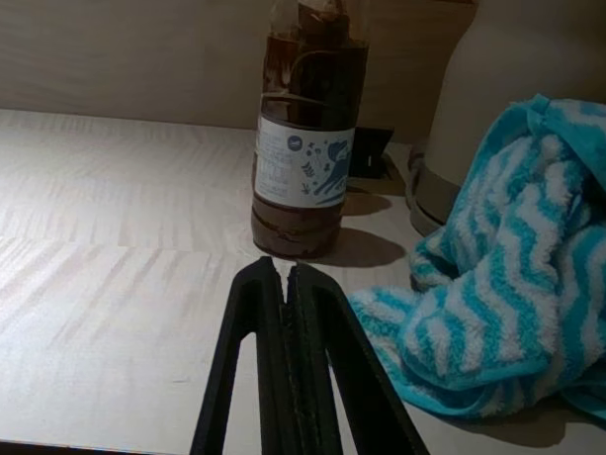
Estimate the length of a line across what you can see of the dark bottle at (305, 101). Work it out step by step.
Physical size ≈ 6.2 cm
Edges: (262, 96), (358, 109)
Apparent size = sqrt((358 - 262)^2 + (109 - 96)^2) = 97 px
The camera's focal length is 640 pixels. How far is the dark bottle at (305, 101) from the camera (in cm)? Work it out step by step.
Depth = focal length * physical size / apparent size = 640 * 6.2 / 97 = 40.9 cm
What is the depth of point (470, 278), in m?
0.320
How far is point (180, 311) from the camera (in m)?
0.384
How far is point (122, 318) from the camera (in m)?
0.372
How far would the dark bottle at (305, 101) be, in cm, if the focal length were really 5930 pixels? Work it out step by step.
Depth = focal length * physical size / apparent size = 5930 * 6.2 / 97 = 379.0 cm
